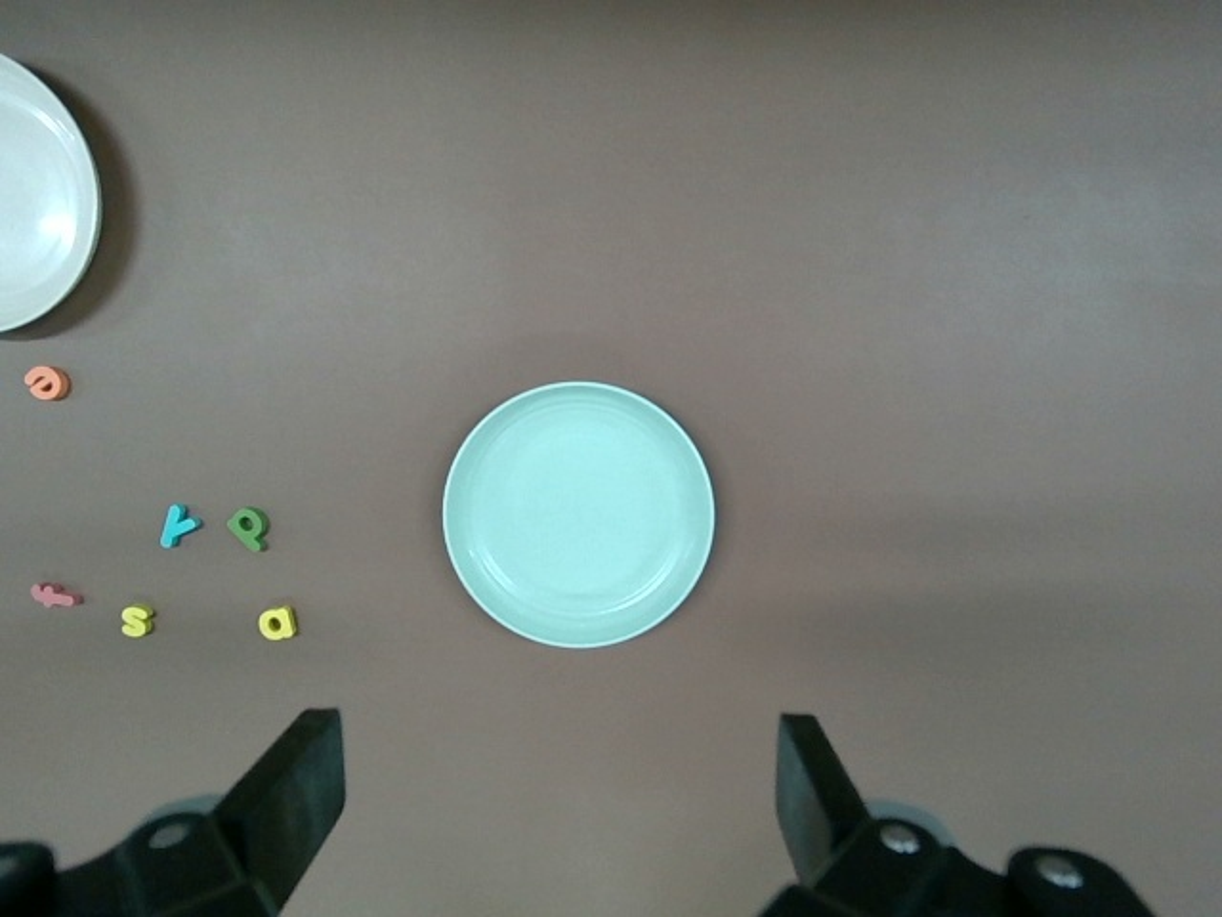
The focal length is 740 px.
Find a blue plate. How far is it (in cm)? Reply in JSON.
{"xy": [579, 491], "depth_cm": 55.9}
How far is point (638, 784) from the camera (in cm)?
59.4
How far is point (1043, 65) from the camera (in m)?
0.516
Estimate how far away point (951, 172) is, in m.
0.526
